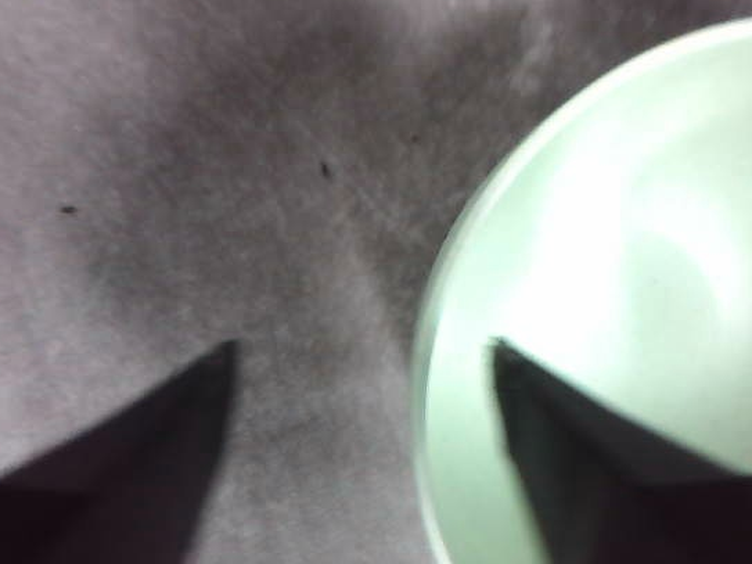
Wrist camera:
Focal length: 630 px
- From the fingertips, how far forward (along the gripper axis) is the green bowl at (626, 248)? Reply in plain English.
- In the pointing direction, the distance still to close between the jaws and the green bowl at (626, 248) is 0.058 m.
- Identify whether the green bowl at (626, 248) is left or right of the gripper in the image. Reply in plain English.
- The side of the gripper that the green bowl at (626, 248) is on is the right.
